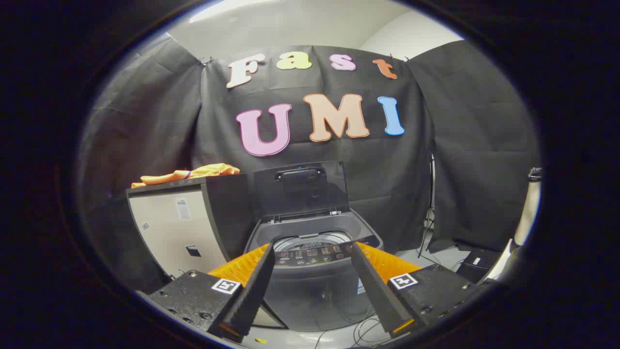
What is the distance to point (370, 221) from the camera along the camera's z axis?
2.798ft

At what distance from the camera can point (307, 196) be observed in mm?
606

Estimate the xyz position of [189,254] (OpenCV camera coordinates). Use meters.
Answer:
(-0.349, 0.237, 0.297)

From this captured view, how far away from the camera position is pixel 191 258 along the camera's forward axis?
298 mm

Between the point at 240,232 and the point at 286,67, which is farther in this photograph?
the point at 286,67

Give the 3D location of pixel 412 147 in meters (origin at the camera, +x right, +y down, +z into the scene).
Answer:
(0.613, -0.239, 0.819)

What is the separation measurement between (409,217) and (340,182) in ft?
2.123

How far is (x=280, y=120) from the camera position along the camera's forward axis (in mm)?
755

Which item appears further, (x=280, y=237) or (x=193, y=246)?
(x=280, y=237)

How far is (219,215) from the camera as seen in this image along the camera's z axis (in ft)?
1.104

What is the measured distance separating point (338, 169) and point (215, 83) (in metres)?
1.000

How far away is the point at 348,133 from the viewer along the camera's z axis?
78.1cm

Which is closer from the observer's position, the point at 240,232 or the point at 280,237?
the point at 240,232

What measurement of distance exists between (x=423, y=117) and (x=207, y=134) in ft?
4.553

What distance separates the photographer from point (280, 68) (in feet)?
2.347

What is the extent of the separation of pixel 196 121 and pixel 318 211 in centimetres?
92.1

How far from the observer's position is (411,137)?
818 mm
